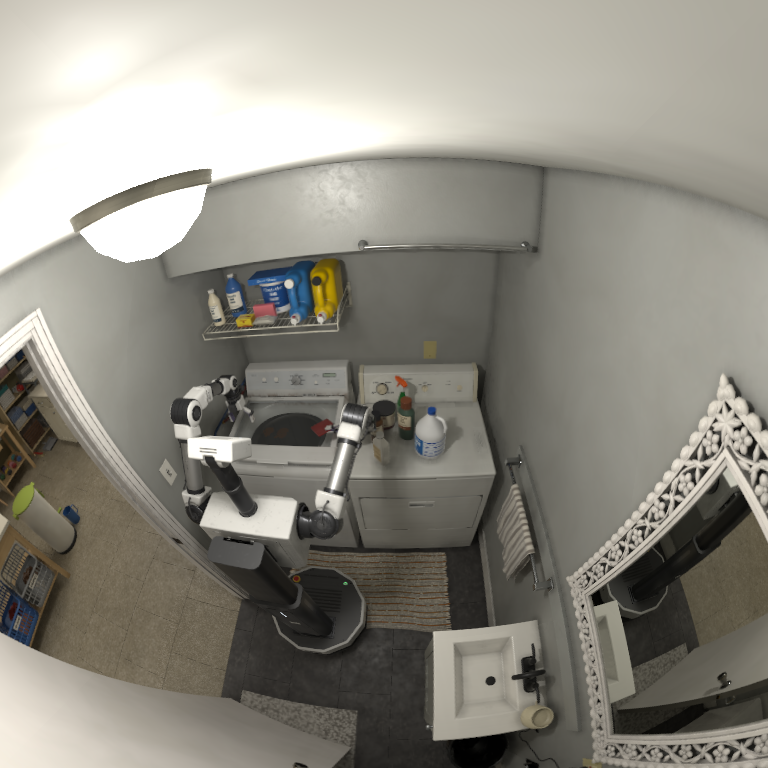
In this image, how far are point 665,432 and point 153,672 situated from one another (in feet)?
9.637

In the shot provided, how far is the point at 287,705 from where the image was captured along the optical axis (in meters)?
1.203

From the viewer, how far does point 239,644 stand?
1.508m

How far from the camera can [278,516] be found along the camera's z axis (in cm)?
93.7

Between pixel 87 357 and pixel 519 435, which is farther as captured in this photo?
pixel 519 435

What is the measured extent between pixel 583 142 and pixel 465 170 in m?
0.920

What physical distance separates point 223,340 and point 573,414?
1.811 metres

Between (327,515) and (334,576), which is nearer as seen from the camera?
(327,515)

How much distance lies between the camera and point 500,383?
1761mm

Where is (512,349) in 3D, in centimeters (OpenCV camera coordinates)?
(63.5, -17.1, 153.0)

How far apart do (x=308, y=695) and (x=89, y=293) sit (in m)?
2.282

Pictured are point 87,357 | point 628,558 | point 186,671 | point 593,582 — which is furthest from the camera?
point 186,671

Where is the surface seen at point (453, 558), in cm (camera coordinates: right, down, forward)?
(48.1, 120.8, 201.5)

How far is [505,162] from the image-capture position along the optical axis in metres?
0.921

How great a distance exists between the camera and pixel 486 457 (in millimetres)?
1604

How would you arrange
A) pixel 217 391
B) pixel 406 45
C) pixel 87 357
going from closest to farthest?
pixel 406 45
pixel 87 357
pixel 217 391

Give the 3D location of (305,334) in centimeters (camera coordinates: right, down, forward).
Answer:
(-48.7, -30.7, 198.0)

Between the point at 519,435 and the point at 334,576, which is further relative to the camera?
the point at 334,576

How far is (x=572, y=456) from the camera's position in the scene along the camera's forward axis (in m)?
0.910

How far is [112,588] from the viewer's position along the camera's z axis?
1647 mm

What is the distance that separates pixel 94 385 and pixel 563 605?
176.9cm

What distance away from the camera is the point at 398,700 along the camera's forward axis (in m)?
1.255

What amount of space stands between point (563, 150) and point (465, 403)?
5.627 ft
